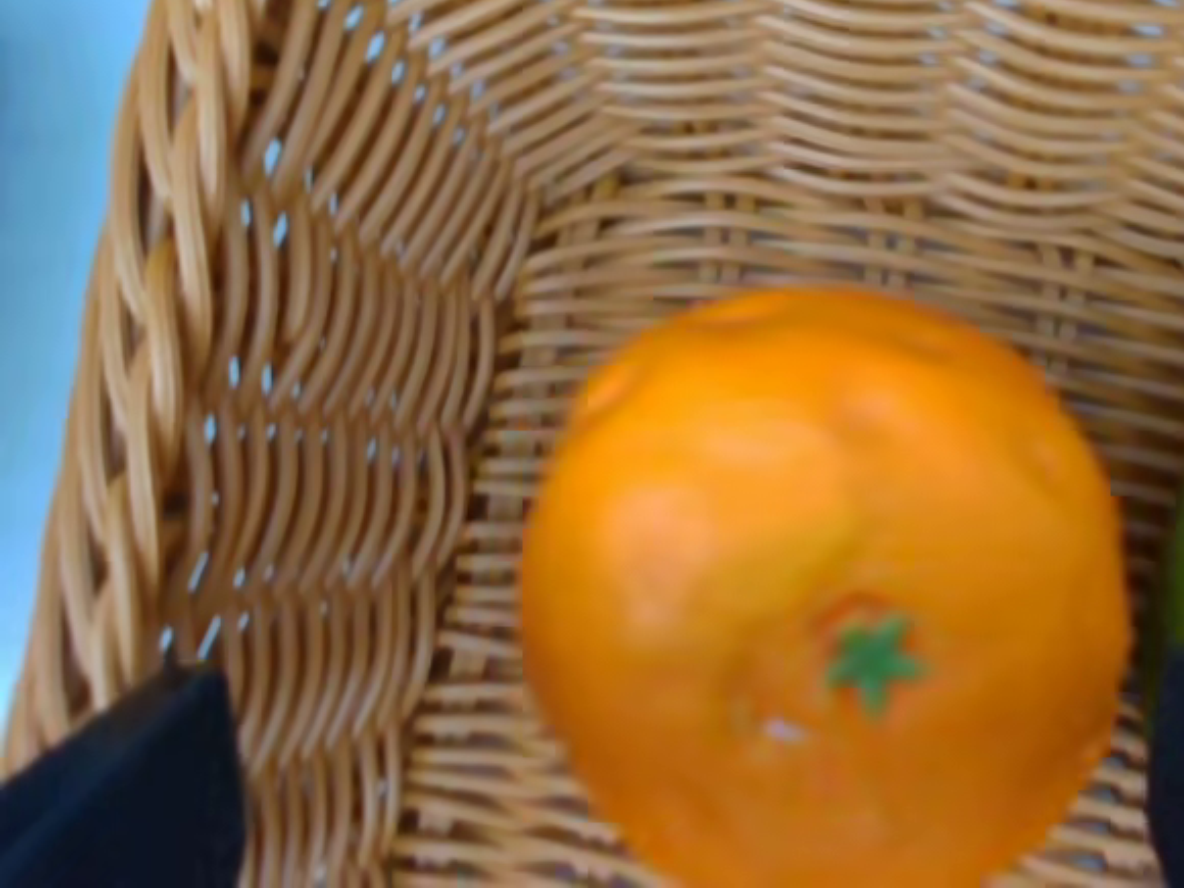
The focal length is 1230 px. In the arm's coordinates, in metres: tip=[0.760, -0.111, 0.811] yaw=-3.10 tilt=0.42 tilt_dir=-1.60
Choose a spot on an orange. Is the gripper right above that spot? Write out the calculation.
Orange: at (827, 627)
Spot straight below the gripper: (688, 692)
Gap right in the picture ≈ 0.014 m
Gap up in the picture ≈ 0.007 m
Picture right, in the arm's axes = (cos(yaw), sin(yaw)) = (cos(-3.10), sin(-3.10)) = (-0.999, -0.042)
Picture up, in the arm's axes = (-sin(yaw), cos(yaw)) = (0.042, -0.999)
Move = gap right × picture right + gap up × picture up = 0.014 × (-0.999, -0.042) + 0.007 × (0.042, -0.999) = (-0.014, -0.008) m
Goal = tip + move = (0.760, -0.111) + (-0.014, -0.008) = (0.746, -0.119) m
Distance to move = √((-0.014)² + (-0.008)²) = 0.016 m
Lined up (within 0.02 m)? 0.016 < 0.02, so yes
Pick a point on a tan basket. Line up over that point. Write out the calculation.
Tan basket: at (437, 148)
Spot straight below the gripper: (688, 692)
Gap right in the picture ≈ -0.032 m
Gap up in the picture ≈ 0.068 m
Picture right, in the arm's axes = (cos(yaw), sin(yaw)) = (cos(-3.10), sin(-3.10)) = (-0.999, -0.042)
Picture up, in the arm's axes = (-sin(yaw), cos(yaw)) = (0.042, -0.999)
Move = gap right × picture right + gap up × picture up = -0.032 × (-0.999, -0.042) + 0.068 × (0.042, -0.999) = (0.035, -0.067) m
Goal = tip + move = (0.760, -0.111) + (0.035, -0.067) = (0.795, -0.178) m
Distance to move = √(0.035² + (-0.067)²) = 0.076 m
Lined up before the move (within 0.02 m)? 0.076 ≥ 0.02, so no
